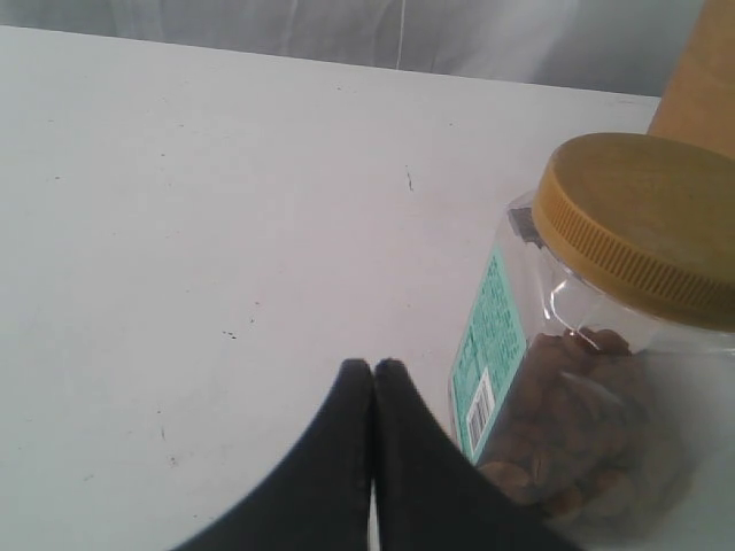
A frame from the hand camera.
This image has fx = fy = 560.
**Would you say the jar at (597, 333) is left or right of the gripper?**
right

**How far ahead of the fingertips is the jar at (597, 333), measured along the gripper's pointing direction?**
about 5.8 cm

